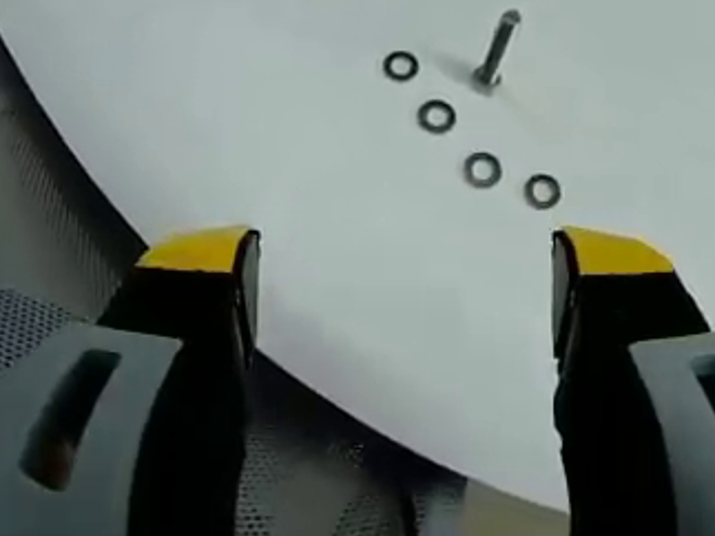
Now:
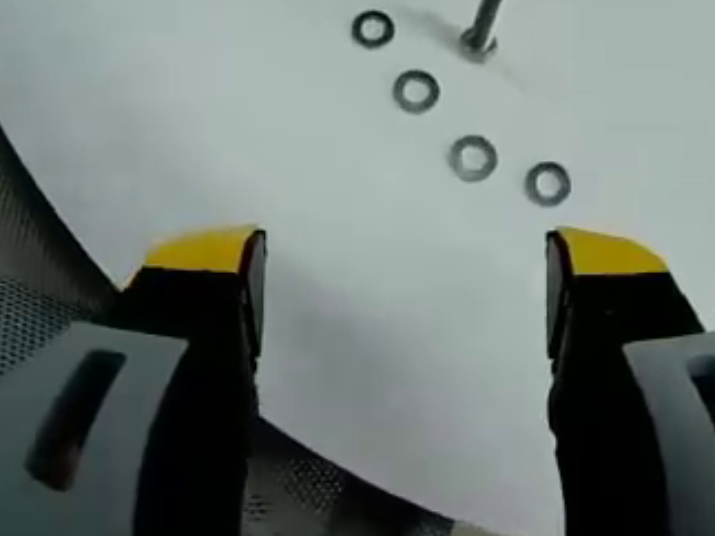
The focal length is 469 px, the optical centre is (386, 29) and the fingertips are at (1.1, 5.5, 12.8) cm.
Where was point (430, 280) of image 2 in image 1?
[447, 268]
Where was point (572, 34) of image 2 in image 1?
[565, 71]
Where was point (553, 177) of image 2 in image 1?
[547, 186]
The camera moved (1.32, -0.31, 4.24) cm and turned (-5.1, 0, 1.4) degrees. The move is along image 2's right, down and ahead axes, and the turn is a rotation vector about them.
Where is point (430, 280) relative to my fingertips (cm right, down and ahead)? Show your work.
In image 1: (447, 268)
Lens distortion: large, but it mostly cancels out here
With the camera's turn undone = (447, 268) rotated by (5.1, 0, -1.4) degrees = (450, 216)
Disparity in y = 216 − 280 = -64 px
Pixels from centre = 216 − 29 = 187 px
Depth = (focal length × move down − pixels from centre × move ahead) / disparity = (469 × (-0.31) − 187 × 4.24) / (-64) = (-145.39 − 792.88) / (-64) = -938.27 / (-64) = 14.7 cm
Right of the camera ≈ 1.5 cm
Down from the camera ≈ 8.8 cm
Offset = (right, down, depth) − fingertips = (1.5, 8.8, 14.7) − (1.1, 5.5, 12.8) = (0.4, 3.3, 1.9) cm
Between the fingers? no
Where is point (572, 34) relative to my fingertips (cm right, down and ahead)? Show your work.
In image 1: (565, 71)
Lens distortion: small
With the camera's turn undone = (565, 71) rotated by (5.1, 0, -1.4) degrees = (565, 25)
Disparity in y = 25 − 34 = -9 px, too small to triangulate
Depth ≈ 21.0 cm
Right of the camera ≈ 8.8 cm
Down from the camera ≈ 0.2 cm
Offset = (right, down, depth) − fingertips = (8.8, 0.2, 21.0) − (1.1, 5.5, 12.8) = (7.7, -5.3, 8.2) cm
Between the fingers? no
